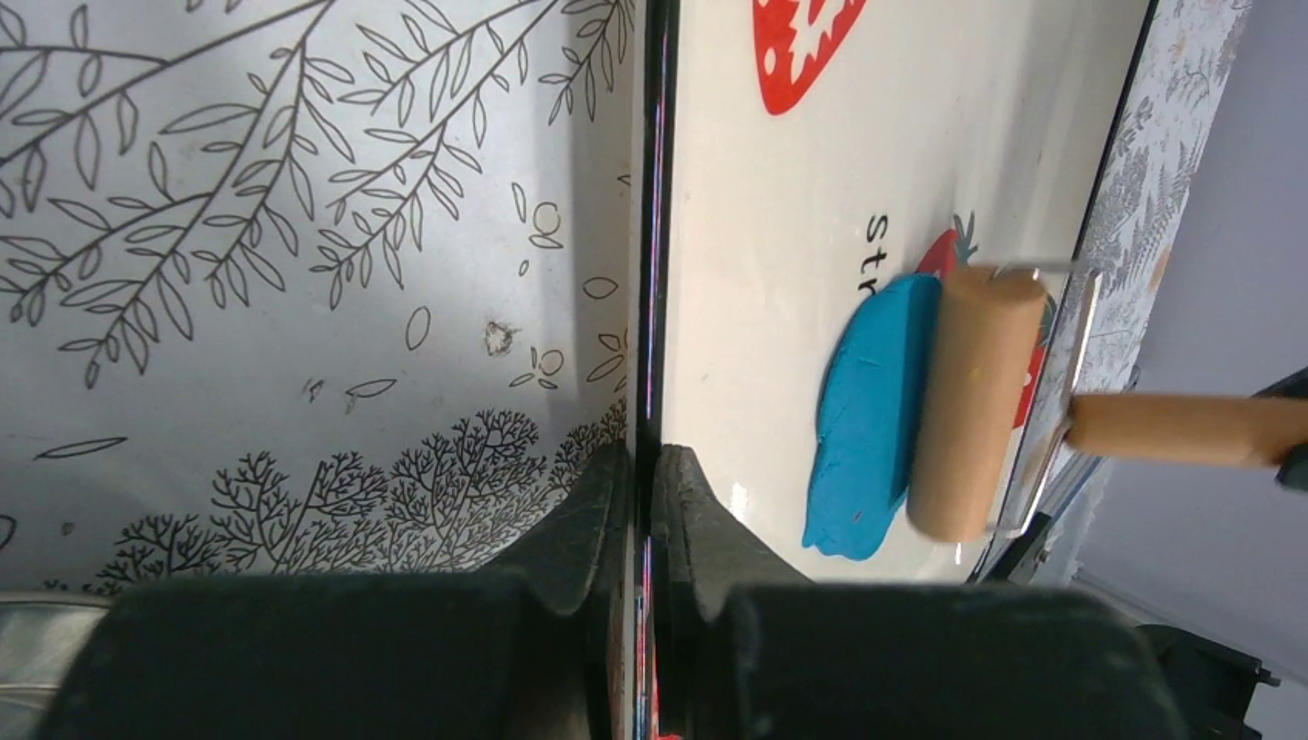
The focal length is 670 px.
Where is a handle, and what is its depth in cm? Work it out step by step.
Pixel: (1196, 430)
Edges: (1186, 463), (1188, 397)
Size in pixels = sqrt((1188 - 1186)^2 + (463 - 397)^2) = 66 px
Real size ≈ 2.2 cm
Distance from the camera = focal length * real size / size in pixels = 670 * 2.2 / 66 = 22.3 cm
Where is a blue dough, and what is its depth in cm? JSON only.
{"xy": [869, 412], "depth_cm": 22.8}
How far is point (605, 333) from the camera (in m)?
0.14
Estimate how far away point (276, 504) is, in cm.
10.4
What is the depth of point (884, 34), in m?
0.17
